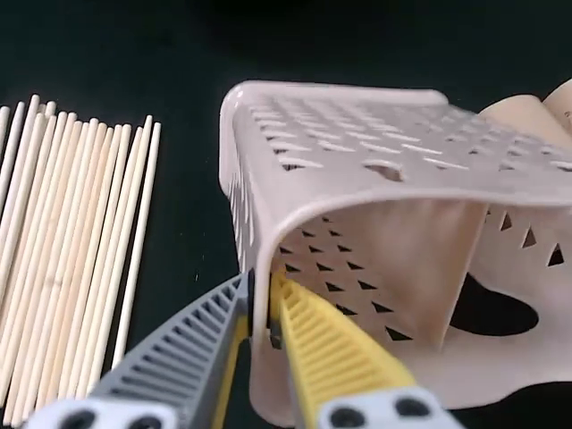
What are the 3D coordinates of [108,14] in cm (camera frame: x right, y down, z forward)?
(-13.1, -15.2, 31.9)

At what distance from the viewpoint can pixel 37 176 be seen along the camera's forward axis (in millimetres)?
274

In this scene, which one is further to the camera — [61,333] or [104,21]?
[104,21]

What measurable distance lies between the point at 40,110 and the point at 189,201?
5.07 inches

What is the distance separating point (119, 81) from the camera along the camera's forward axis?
11.82 inches

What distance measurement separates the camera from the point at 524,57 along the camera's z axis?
0.325 metres

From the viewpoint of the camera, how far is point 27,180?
0.891 ft

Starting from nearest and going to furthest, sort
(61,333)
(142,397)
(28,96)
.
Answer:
1. (142,397)
2. (61,333)
3. (28,96)

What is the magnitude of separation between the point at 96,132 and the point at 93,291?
11.2 centimetres

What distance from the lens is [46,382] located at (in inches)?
9.10

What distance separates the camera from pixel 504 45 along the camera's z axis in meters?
0.328

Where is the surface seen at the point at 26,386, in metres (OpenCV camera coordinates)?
(-0.142, 0.101, 0.231)

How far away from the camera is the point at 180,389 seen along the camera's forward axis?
0.080 meters

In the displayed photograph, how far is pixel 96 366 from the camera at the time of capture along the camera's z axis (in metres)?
0.234

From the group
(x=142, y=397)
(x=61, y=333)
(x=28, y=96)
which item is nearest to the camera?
(x=142, y=397)

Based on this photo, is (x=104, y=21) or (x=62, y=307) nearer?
(x=62, y=307)

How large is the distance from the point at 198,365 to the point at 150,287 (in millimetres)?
178

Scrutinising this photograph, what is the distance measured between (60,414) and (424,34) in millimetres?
349

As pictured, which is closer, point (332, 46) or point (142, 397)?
point (142, 397)

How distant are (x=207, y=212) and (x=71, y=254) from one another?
88mm

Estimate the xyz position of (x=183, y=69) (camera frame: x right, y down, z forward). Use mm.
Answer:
(-69, -105, 306)

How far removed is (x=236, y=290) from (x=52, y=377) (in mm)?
181

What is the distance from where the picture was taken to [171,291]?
25.2 cm
